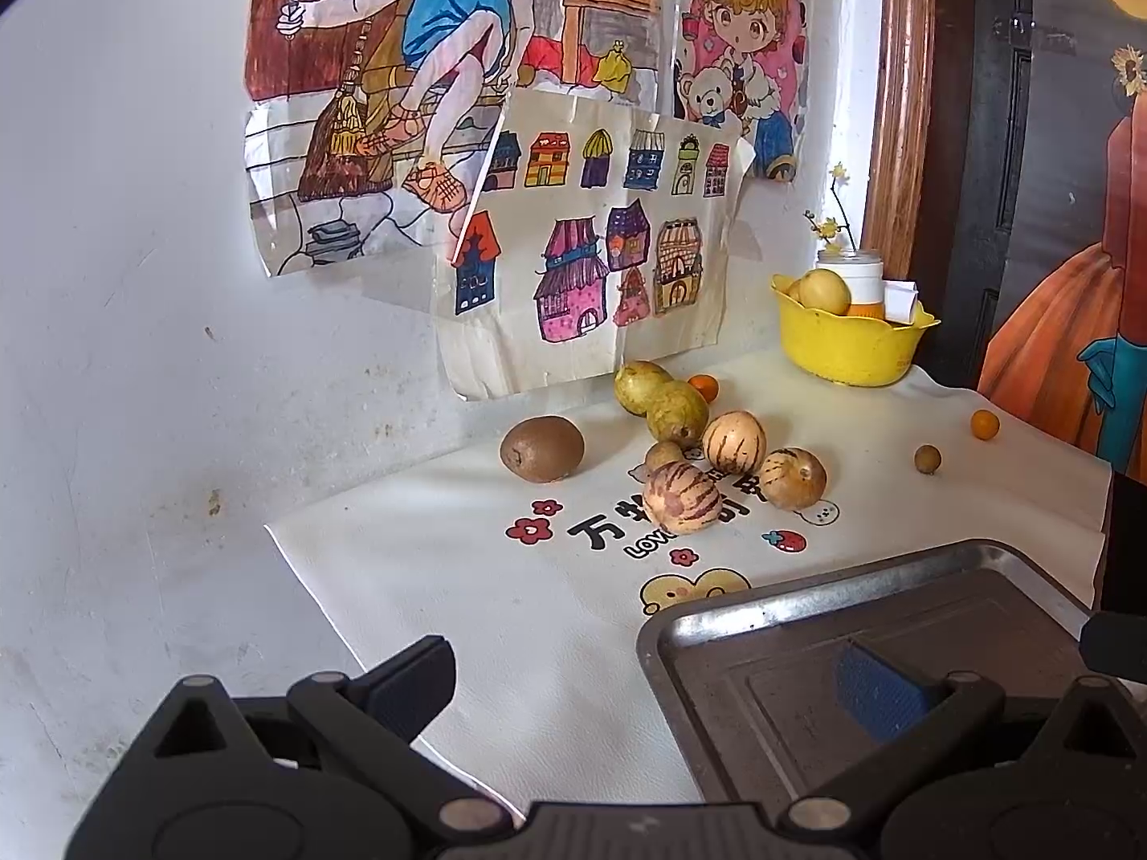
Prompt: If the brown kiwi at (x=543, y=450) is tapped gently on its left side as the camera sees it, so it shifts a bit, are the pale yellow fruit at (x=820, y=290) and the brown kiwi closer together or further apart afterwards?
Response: closer together

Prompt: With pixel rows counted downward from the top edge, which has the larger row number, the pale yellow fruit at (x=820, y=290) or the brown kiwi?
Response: the brown kiwi

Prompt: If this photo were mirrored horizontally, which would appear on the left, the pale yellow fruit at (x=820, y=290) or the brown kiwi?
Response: the pale yellow fruit

